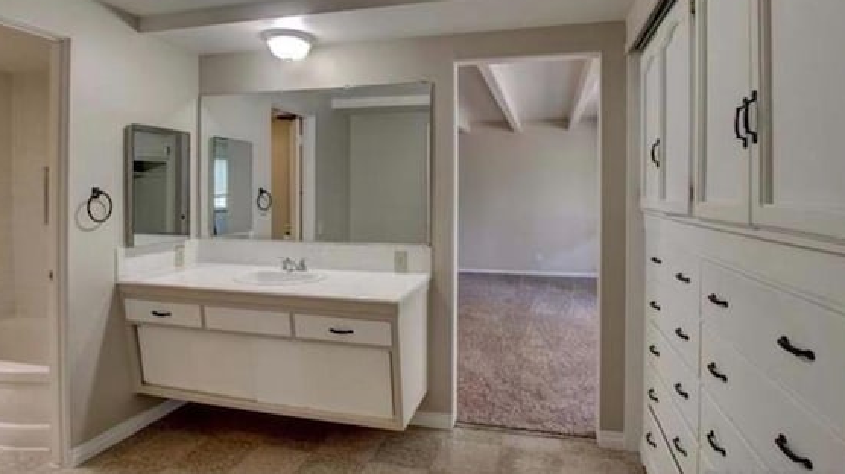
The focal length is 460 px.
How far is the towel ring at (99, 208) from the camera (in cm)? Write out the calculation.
Edge pixels: (99, 187), (99, 224)
True span ≈ 19.7 cm
Span in pixels = 224 − 187 = 37 px
Depth = focal length × true span / span in pixels = 460 × 19.7 / 37 = 244.9 cm
